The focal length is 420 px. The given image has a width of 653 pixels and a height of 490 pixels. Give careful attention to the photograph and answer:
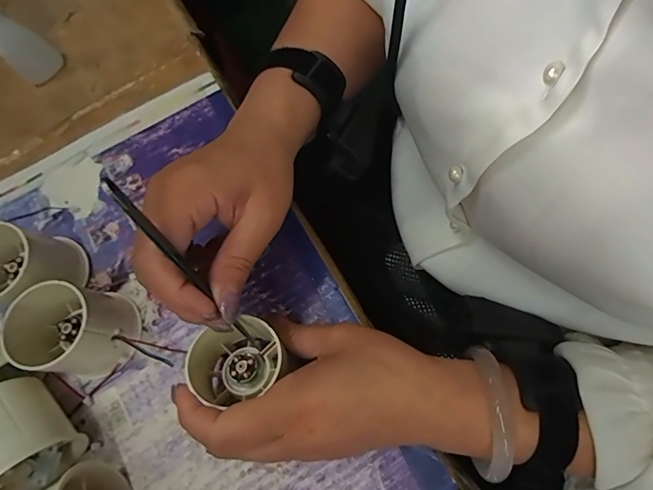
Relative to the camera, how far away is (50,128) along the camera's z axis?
14.45 inches

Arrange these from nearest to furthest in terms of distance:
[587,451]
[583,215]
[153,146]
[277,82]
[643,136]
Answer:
[643,136]
[583,215]
[587,451]
[277,82]
[153,146]

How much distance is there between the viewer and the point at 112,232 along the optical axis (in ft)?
1.080

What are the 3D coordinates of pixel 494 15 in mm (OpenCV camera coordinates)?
(76, -104, 185)

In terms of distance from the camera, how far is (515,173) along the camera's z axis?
0.654ft

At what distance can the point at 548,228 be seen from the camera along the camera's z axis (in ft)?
0.628

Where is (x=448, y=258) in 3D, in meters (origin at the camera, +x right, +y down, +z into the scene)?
(0.091, 0.010, 0.306)

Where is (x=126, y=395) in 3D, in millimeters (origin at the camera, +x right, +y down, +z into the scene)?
(-128, 98, 289)

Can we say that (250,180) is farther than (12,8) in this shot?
No

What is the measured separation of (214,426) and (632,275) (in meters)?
0.198

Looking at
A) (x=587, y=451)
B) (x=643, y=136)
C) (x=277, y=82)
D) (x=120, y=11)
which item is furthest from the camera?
(x=120, y=11)

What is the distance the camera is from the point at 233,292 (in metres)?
0.221

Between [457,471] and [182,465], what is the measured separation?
168 millimetres

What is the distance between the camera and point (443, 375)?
21.4 centimetres

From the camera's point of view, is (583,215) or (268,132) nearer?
(583,215)

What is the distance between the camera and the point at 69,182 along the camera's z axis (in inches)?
13.73

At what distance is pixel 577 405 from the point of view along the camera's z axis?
20.5cm

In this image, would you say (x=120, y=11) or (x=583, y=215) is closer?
(x=583, y=215)

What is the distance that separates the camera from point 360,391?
206mm

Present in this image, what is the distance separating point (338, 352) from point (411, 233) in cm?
13.7

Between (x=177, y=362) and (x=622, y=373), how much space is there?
266 mm

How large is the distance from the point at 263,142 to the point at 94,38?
0.812 feet

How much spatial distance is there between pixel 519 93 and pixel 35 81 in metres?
0.392
